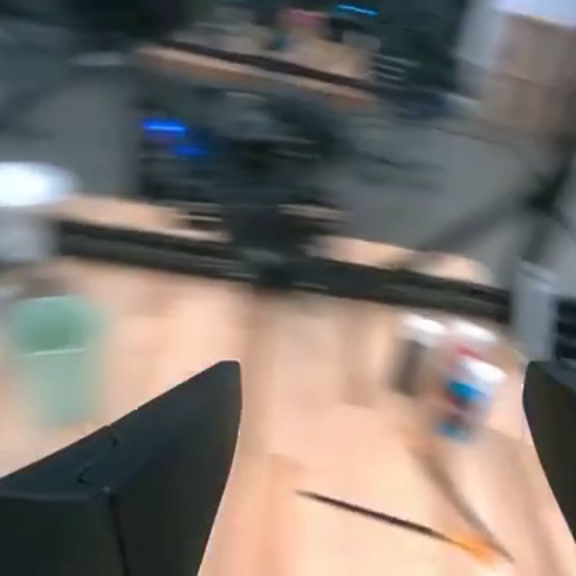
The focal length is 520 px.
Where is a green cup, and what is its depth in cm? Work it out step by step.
Position in the image: (52, 325)
Edges: (49, 297), (65, 423)
Size in the image = √((65 − 49)² + (423 − 297)²) = 127 px
True size ≈ 12.1 cm
Depth = focal length × true size / size in the image = 520 × 12.1 / 127 = 49.5 cm
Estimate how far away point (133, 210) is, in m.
0.862
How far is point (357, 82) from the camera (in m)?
2.025
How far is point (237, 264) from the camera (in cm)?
77.0
